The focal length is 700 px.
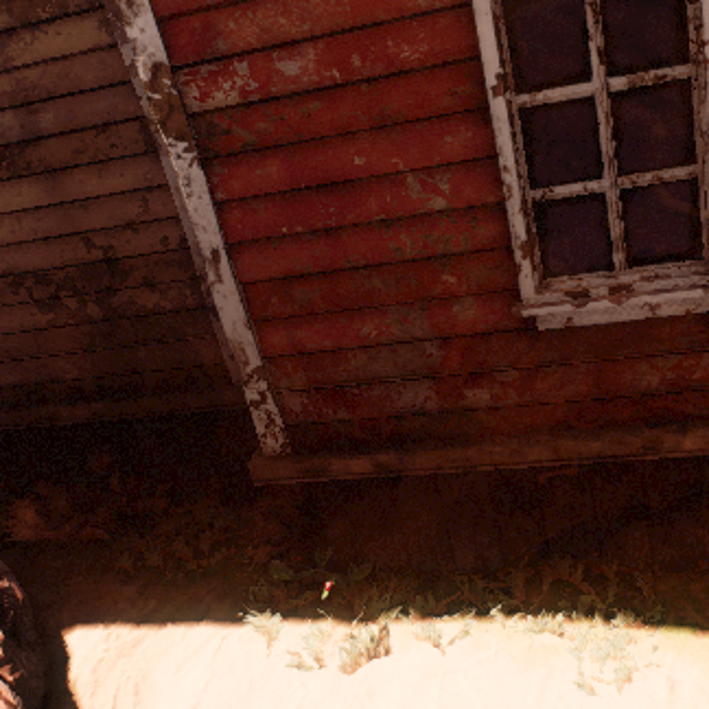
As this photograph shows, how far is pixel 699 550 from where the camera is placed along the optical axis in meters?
3.81

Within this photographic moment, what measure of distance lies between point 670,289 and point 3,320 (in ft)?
15.1

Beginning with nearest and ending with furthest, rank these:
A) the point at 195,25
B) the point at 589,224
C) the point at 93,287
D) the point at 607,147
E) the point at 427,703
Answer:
the point at 607,147, the point at 195,25, the point at 427,703, the point at 93,287, the point at 589,224

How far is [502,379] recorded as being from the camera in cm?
353

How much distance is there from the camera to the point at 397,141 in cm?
311

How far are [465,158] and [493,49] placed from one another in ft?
1.58

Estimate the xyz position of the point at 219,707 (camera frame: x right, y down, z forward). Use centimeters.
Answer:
(-68, 185, 400)

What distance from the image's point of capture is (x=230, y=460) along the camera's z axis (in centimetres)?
562

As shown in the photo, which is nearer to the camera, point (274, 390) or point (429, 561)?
point (274, 390)

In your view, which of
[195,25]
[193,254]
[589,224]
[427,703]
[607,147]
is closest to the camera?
[607,147]

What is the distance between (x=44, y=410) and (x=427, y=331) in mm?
3396

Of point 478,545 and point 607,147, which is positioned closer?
point 607,147

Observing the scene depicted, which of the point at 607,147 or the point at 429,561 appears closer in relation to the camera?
the point at 607,147

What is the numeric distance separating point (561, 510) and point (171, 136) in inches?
112

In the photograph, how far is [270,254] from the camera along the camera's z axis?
11.6 ft

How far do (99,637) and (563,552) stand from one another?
2.92 metres

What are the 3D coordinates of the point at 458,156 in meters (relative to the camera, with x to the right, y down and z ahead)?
(0.48, -0.90, 3.05)

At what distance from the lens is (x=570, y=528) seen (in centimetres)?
397

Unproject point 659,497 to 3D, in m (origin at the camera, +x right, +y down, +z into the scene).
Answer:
(1.68, 0.77, 3.72)

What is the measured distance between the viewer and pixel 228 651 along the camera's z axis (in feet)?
14.2

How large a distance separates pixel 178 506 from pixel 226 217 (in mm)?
3058

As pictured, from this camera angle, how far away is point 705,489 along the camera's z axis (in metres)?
3.62

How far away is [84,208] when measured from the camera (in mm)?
4797
